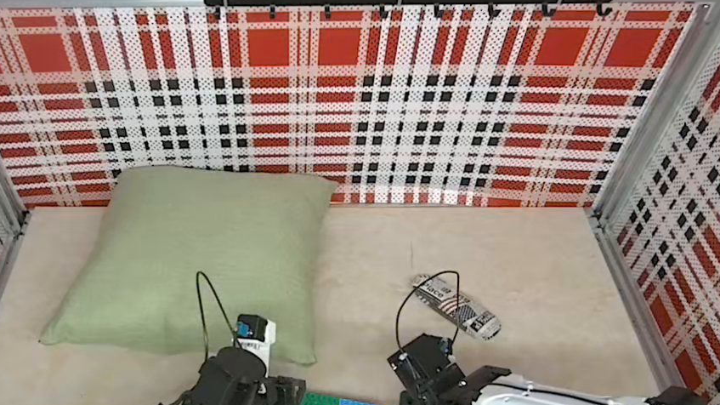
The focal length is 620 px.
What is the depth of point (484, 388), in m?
0.667
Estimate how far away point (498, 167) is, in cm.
122.8
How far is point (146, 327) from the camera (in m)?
0.952
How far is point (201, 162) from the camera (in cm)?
121.9
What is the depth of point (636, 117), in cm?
111.2
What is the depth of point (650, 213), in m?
1.145
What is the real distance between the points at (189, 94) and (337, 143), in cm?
28.8
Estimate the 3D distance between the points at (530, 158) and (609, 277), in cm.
26.7
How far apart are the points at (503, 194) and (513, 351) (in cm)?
38.3
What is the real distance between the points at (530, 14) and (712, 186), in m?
0.395
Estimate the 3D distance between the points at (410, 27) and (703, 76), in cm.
47.7
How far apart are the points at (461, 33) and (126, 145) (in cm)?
62.4
